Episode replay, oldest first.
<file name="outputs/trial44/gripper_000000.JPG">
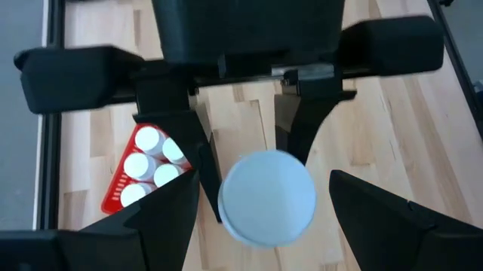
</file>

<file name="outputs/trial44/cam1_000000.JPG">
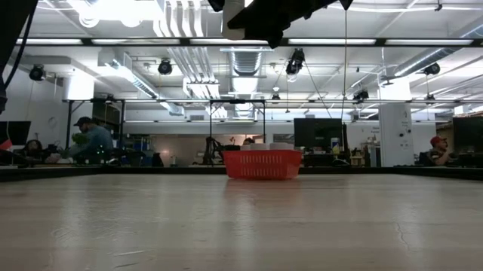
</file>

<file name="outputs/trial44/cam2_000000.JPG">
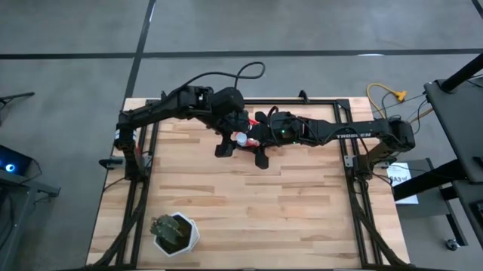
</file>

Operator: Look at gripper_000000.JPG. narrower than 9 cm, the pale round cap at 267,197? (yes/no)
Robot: Yes
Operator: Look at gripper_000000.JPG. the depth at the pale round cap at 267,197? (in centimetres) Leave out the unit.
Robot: 9.0
